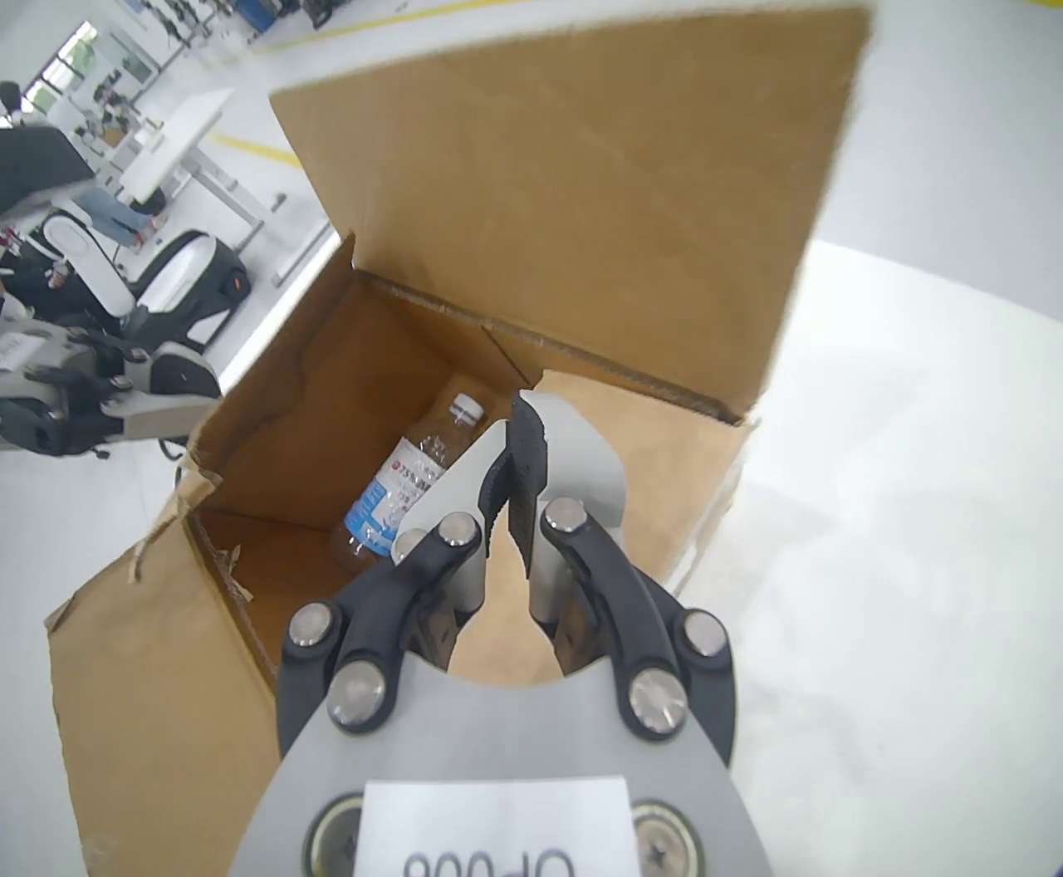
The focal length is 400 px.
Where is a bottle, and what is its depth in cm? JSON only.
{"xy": [363, 537], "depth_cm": 33.3}
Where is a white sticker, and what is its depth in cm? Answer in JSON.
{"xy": [548, 826], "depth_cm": 4.5}
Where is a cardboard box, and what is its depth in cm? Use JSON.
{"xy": [588, 218], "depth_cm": 13.9}
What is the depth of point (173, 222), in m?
3.046
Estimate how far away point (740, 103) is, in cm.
8.6
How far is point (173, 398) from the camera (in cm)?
21.5
